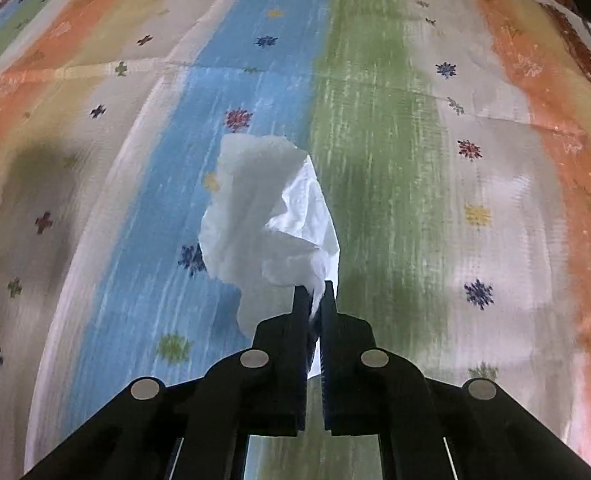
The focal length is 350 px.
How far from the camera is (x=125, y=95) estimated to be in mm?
278

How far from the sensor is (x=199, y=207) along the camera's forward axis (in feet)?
0.756

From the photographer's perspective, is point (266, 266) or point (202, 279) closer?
point (266, 266)

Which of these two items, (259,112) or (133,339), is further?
(259,112)

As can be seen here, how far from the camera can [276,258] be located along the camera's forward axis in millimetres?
127

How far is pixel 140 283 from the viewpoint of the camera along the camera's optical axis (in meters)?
0.207

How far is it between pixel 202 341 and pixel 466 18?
1.575 feet

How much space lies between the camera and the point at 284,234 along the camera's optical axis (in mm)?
126

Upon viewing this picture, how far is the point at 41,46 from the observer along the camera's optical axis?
331 millimetres

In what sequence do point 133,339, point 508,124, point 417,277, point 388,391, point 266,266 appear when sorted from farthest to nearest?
1. point 508,124
2. point 417,277
3. point 133,339
4. point 266,266
5. point 388,391

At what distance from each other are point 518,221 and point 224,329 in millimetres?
225

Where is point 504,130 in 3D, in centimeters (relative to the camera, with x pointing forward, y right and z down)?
(26.8, 19.2, -9.7)

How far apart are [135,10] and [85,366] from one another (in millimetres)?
424

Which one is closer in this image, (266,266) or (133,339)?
(266,266)

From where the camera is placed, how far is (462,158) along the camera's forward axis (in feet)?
0.828

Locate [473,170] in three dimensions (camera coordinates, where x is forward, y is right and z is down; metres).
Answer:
(0.248, 0.142, -0.053)

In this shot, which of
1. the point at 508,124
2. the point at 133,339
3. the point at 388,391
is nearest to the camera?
the point at 388,391

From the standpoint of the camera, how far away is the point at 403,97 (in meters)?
0.279

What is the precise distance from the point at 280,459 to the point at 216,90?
0.281 meters

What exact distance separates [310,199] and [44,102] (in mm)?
338

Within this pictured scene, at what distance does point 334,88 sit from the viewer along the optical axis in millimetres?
280

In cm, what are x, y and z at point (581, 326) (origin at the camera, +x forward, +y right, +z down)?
(19.0, 21.2, 7.1)

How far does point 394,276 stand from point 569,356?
5.91 inches
